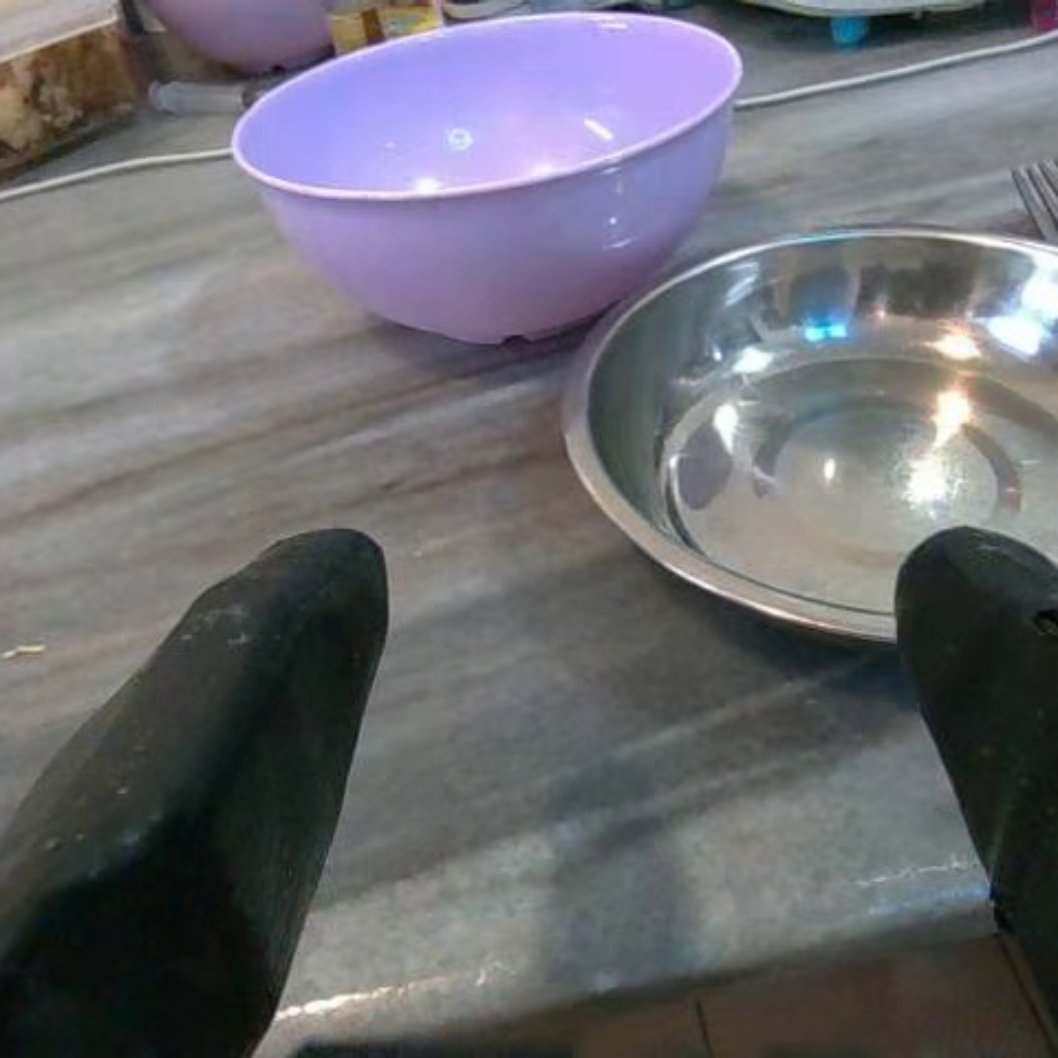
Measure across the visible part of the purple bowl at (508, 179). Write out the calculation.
Actual size: about 11.4 cm
Opposite edges: (269, 206), (724, 155)
Size in the image = sqrt((724 - 269)^2 + (206 - 155)^2) = 458 px
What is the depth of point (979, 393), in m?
0.214
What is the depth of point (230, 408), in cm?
25.9
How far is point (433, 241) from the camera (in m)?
0.207
